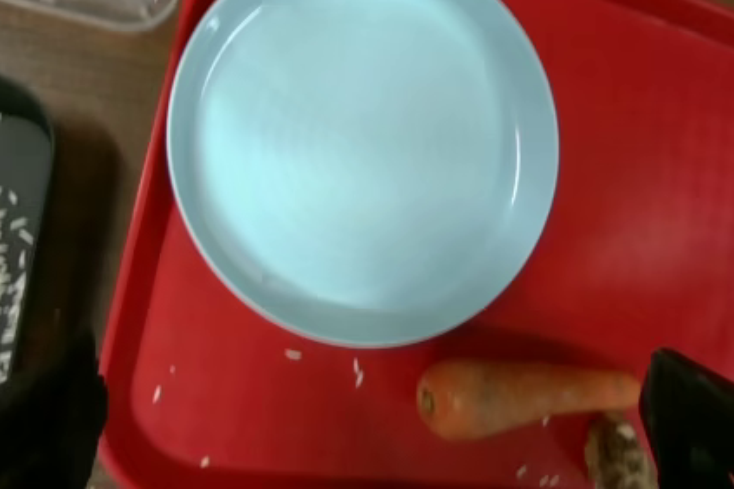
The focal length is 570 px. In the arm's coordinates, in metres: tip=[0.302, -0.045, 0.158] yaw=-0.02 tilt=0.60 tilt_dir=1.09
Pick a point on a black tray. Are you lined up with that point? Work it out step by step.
Black tray: at (32, 141)
Going straight down, the gripper lands at: (264, 278)
Error right in the picture ≈ -0.096 m
Error up in the picture ≈ 0.058 m
Picture right, in the arm's axes = (cos(yaw), sin(yaw)) = (cos(-0.02), sin(-0.02)) = (1.000, -0.020)
Picture up, in the arm's axes = (-sin(yaw), cos(yaw)) = (0.020, 1.000)
Move = error right × picture right + error up × picture up = -0.096 × (1.000, -0.020) + 0.058 × (0.020, 1.000) = (-0.095, 0.060) m
Target = tip + move = (0.302, -0.045) + (-0.095, 0.060) = (0.207, 0.015) m
Distance to move = √((-0.095)² + 0.060²) = 0.112 m
Lined up (within 0.02 m)? 0.112 ≥ 0.02, so no
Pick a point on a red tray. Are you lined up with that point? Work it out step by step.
Red tray: at (686, 177)
Going straight down, the gripper lands at: (264, 278)
Error right in the picture ≈ 0.245 m
Error up in the picture ≈ 0.052 m
Picture right, in the arm's axes = (cos(yaw), sin(yaw)) = (cos(-0.02), sin(-0.02)) = (1.000, -0.020)
Picture up, in the arm's axes = (-sin(yaw), cos(yaw)) = (0.020, 1.000)
Move = error right × picture right + error up × picture up = 0.245 × (1.000, -0.020) + 0.052 × (0.020, 1.000) = (0.246, 0.047) m
Target = tip + move = (0.302, -0.045) + (0.246, 0.047) = (0.548, 0.002) m
Distance to move = √(0.246² + 0.047²) = 0.250 m
Lined up (within 0.02 m)? 0.250 ≥ 0.02, so no
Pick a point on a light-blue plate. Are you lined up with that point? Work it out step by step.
Light-blue plate: at (360, 134)
Going straight down, the gripper lands at: (264, 278)
Error right in the picture ≈ 0.045 m
Error up in the picture ≈ 0.067 m
Picture right, in the arm's axes = (cos(yaw), sin(yaw)) = (cos(-0.02), sin(-0.02)) = (1.000, -0.020)
Picture up, in the arm's axes = (-sin(yaw), cos(yaw)) = (0.020, 1.000)
Move = error right × picture right + error up × picture up = 0.045 × (1.000, -0.020) + 0.067 × (0.020, 1.000) = (0.046, 0.066) m
Target = tip + move = (0.302, -0.045) + (0.046, 0.066) = (0.348, 0.021) m
Distance to move = √(0.046² + 0.066²) = 0.080 m
Lined up (within 0.02 m)? 0.080 ≥ 0.02, so no
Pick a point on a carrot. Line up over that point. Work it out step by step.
Carrot: at (523, 397)
Going straight down, the gripper lands at: (264, 278)
Error right in the picture ≈ 0.116 m
Error up in the picture ≈ -0.056 m
Picture right, in the arm's axes = (cos(yaw), sin(yaw)) = (cos(-0.02), sin(-0.02)) = (1.000, -0.020)
Picture up, in the arm's axes = (-sin(yaw), cos(yaw)) = (0.020, 1.000)
Move = error right × picture right + error up × picture up = 0.116 × (1.000, -0.020) + (-0.056) × (0.020, 1.000) = (0.115, -0.058) m
Target = tip + move = (0.302, -0.045) + (0.115, -0.058) = (0.417, -0.103) m
Distance to move = √(0.115² + (-0.058)²) = 0.129 m
Lined up before the move (within 0.02 m)? 0.129 ≥ 0.02, so no
